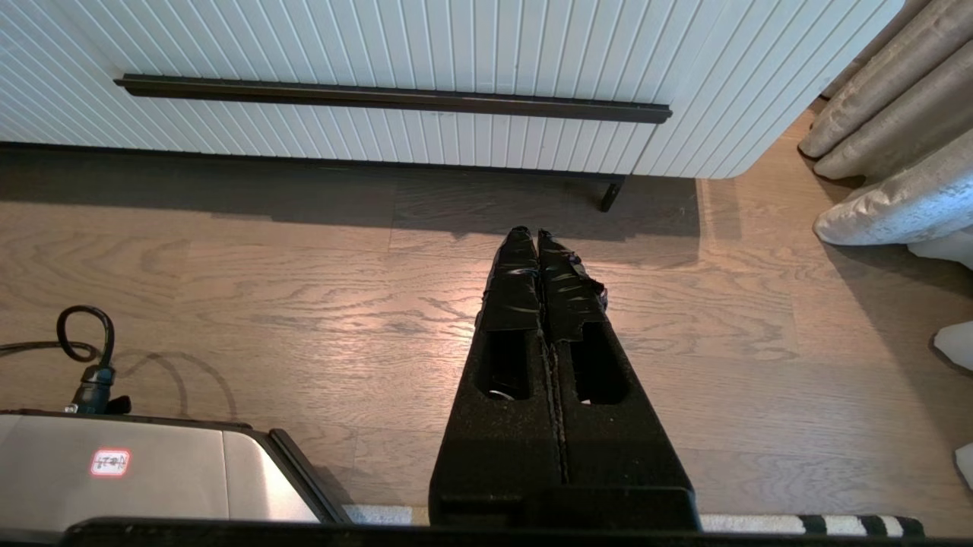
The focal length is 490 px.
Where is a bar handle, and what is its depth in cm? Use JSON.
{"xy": [391, 97], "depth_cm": 52.9}
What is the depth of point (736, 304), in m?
0.726
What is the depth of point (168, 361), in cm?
69.4
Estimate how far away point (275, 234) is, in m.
0.761
